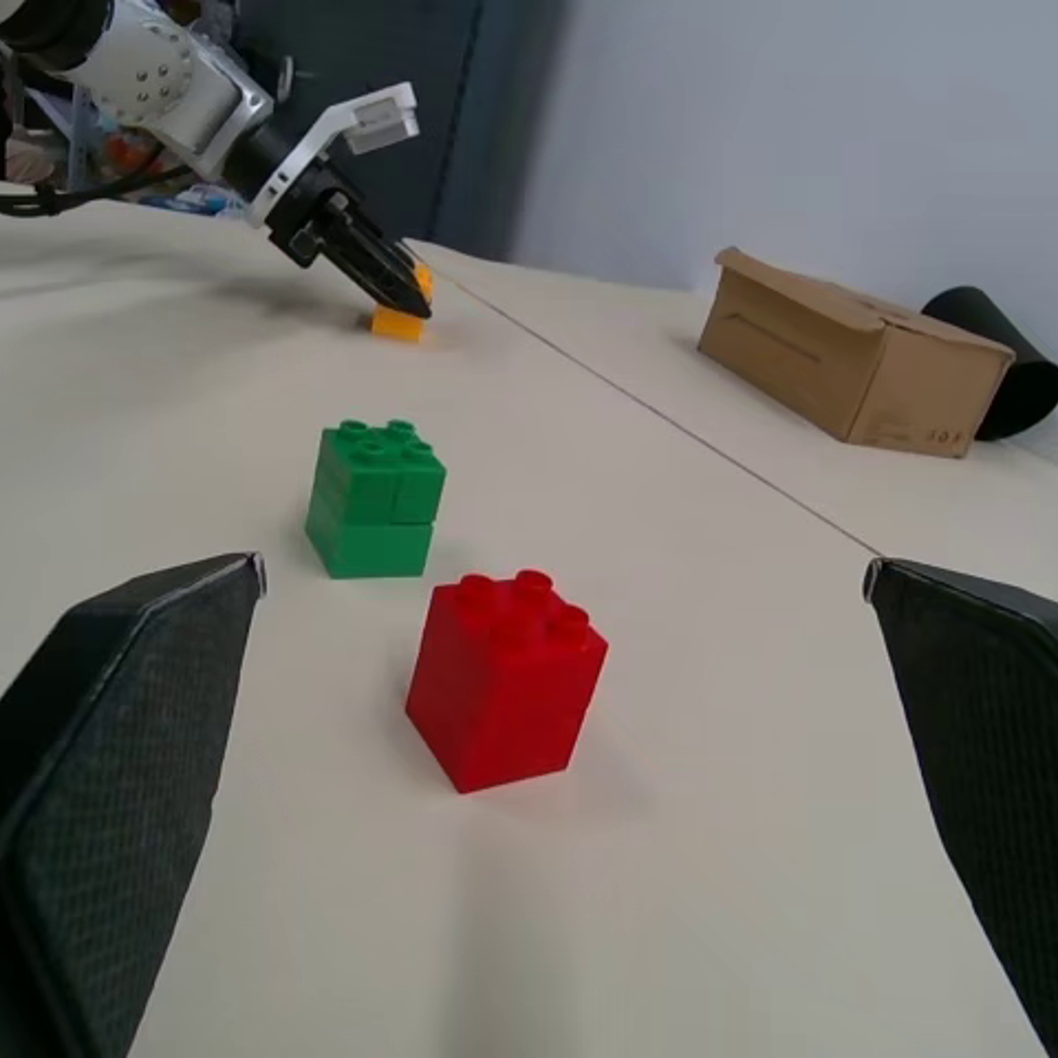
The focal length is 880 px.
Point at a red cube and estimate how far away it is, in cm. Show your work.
Location: (512, 655)
Edges: (478, 787), (532, 571)
Apparent span = sqrt((532 - 478)**2 + (787 - 571)**2) = 223 px
True span ~ 5.2 cm
Depth = focal length * true span / apparent span = 880 * 5.2 / 223 = 20.5 cm
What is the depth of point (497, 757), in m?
0.199
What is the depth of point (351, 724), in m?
0.211
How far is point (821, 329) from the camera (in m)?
0.611
